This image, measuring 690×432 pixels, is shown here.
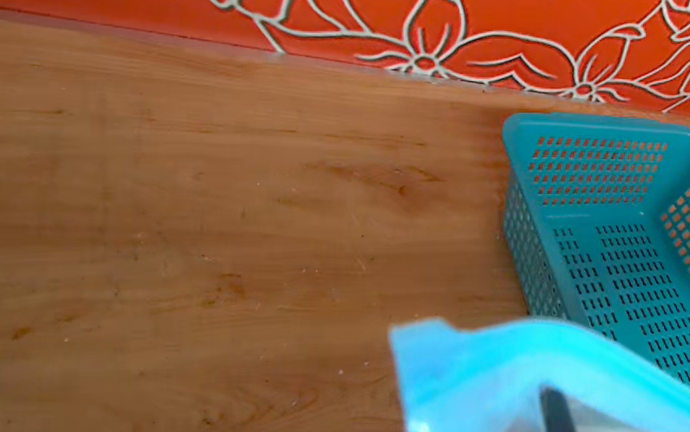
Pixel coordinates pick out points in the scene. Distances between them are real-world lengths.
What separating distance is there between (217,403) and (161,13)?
36.5cm

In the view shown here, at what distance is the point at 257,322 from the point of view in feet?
1.473

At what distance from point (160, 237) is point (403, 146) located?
0.723ft

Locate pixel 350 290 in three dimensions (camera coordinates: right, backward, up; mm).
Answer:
(10, -473, -53)

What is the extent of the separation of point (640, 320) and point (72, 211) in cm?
47.0

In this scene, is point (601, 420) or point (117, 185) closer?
point (601, 420)

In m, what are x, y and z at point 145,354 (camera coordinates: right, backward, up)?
(-0.116, -0.430, -0.076)

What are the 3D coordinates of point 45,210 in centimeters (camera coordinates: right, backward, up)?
(-19.6, -47.6, 1.1)

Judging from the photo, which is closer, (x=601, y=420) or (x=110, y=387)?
(x=601, y=420)

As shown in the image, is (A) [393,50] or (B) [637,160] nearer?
(B) [637,160]

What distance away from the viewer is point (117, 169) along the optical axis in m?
0.504

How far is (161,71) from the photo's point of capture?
0.570m

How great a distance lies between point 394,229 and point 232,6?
0.276 meters

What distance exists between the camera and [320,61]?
0.631 meters

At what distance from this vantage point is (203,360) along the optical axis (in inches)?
16.97

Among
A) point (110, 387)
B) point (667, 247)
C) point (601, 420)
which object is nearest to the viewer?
point (601, 420)

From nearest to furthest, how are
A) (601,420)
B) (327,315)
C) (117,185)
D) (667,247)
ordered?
(601,420) → (327,315) → (117,185) → (667,247)

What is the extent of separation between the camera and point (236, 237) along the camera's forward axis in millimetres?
486

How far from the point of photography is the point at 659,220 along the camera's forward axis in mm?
556

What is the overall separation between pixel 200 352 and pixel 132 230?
0.340ft

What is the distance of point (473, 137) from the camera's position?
599mm

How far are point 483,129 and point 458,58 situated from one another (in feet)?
0.328

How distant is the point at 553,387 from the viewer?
9.1cm
